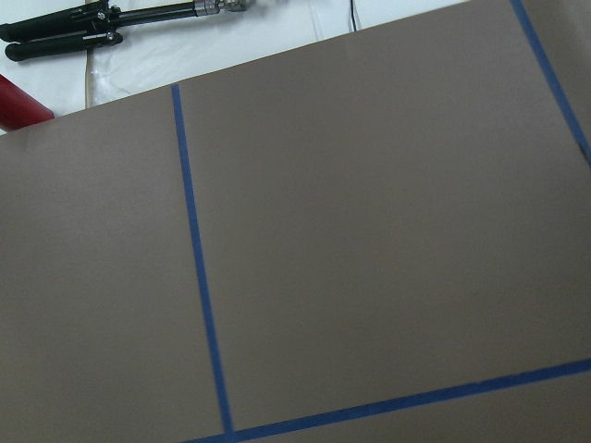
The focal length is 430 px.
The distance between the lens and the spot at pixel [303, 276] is 420 mm.
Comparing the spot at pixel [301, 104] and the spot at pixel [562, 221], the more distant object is the spot at pixel [301, 104].
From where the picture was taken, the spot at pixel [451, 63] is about 451 mm away.
